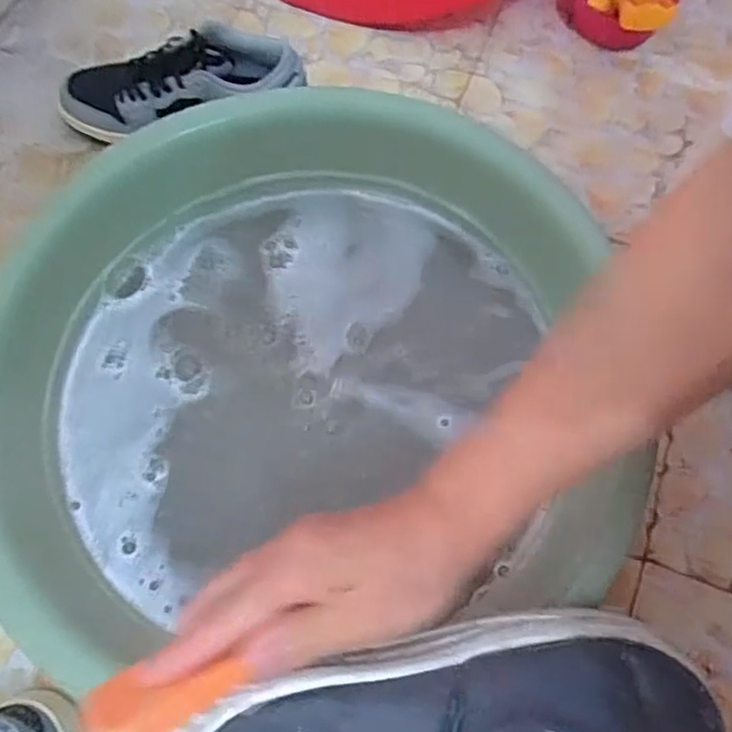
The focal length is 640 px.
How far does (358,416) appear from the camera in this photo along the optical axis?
481 millimetres

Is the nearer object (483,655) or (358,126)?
(483,655)

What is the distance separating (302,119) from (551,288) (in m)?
0.236

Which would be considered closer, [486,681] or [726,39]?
[486,681]

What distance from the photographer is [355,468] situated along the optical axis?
0.466 m

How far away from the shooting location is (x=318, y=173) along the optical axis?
542 mm

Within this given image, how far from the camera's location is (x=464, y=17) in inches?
29.08

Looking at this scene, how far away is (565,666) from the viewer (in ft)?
0.983

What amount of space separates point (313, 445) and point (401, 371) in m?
0.089

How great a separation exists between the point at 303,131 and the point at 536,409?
1.056 feet

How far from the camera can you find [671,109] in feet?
2.304

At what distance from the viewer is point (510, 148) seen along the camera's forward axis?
0.487 meters

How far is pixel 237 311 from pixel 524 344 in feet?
0.756

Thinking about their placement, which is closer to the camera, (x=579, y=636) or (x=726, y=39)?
(x=579, y=636)

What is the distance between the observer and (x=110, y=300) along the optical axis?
0.508m

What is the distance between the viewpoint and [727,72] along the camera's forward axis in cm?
73.1

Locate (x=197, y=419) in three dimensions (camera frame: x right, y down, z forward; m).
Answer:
(-0.126, 0.040, 0.479)

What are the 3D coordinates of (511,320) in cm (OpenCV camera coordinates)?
(11.7, -3.7, 51.2)

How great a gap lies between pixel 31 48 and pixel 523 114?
0.555m

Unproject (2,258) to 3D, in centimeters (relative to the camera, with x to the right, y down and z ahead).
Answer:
(-37.3, -11.0, 65.2)

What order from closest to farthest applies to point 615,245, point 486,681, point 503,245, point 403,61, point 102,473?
point 486,681
point 102,473
point 503,245
point 615,245
point 403,61

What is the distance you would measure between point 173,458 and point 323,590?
225mm

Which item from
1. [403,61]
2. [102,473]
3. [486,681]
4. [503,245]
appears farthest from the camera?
[403,61]
